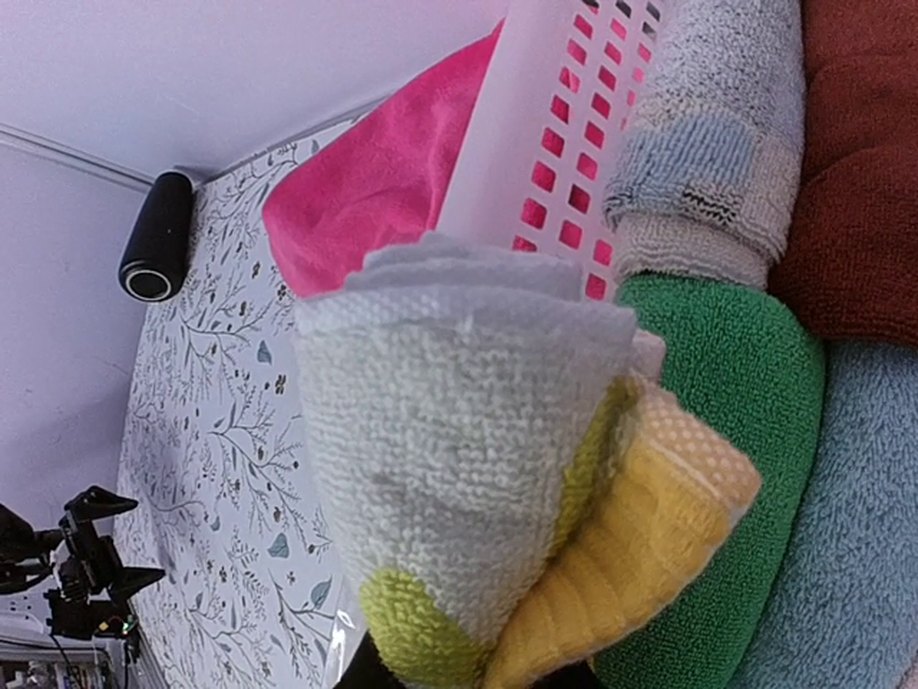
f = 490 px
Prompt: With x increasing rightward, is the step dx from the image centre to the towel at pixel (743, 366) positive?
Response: yes

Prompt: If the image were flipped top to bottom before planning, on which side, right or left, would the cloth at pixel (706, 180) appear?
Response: right

